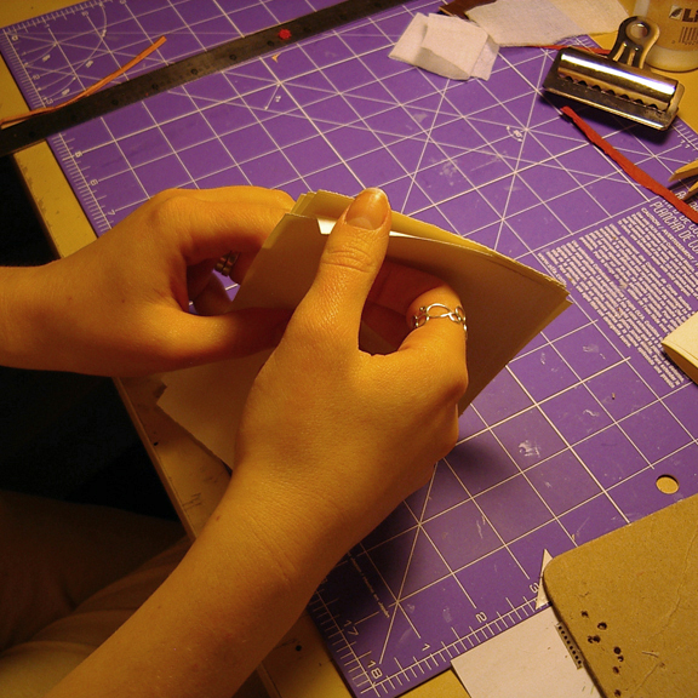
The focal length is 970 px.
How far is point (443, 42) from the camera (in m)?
0.548
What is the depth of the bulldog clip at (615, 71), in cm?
51.8
